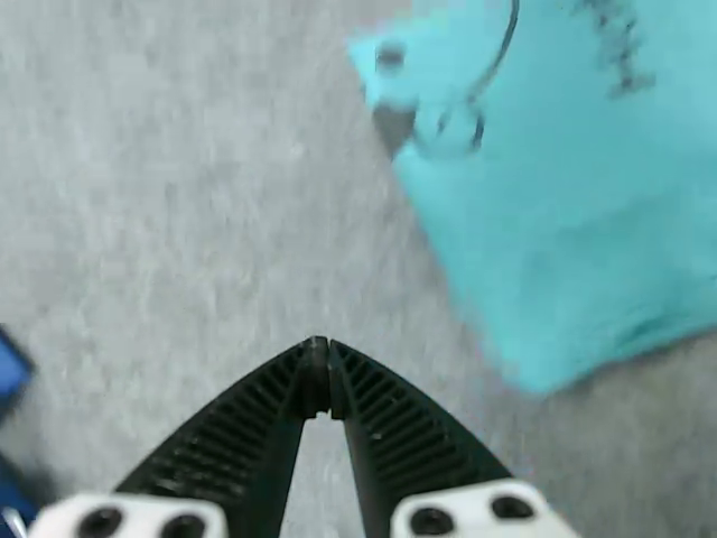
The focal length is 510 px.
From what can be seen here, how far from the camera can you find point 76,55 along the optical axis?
0.216m

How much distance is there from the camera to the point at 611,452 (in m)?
0.191

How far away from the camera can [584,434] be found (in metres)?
0.192

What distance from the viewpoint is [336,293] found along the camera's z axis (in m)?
0.201

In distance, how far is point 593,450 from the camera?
0.628ft

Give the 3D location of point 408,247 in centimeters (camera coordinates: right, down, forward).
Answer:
(2.4, -0.7, 19.9)

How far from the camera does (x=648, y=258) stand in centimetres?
19.2

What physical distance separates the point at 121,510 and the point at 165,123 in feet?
0.562

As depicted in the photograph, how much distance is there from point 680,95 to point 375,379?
16.8cm

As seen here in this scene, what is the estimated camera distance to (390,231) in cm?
20.0

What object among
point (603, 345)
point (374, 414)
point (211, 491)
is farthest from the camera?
point (603, 345)

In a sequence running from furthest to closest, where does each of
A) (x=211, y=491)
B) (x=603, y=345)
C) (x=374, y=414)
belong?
(x=603, y=345) → (x=374, y=414) → (x=211, y=491)

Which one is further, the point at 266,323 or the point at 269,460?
the point at 266,323

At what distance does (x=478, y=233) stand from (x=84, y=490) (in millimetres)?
189

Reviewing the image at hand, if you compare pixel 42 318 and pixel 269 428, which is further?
pixel 42 318

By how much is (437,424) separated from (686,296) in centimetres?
14.5

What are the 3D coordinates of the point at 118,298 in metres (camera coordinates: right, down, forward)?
(-0.093, 0.014, 0.209)

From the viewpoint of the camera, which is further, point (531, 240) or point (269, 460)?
point (531, 240)

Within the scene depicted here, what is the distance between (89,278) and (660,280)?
0.224 metres

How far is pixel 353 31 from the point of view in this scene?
0.205 metres

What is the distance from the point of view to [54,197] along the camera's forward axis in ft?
0.701

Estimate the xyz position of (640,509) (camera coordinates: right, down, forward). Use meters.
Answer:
(0.109, 0.091, 0.189)

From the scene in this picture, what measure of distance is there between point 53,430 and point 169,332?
6.4 cm
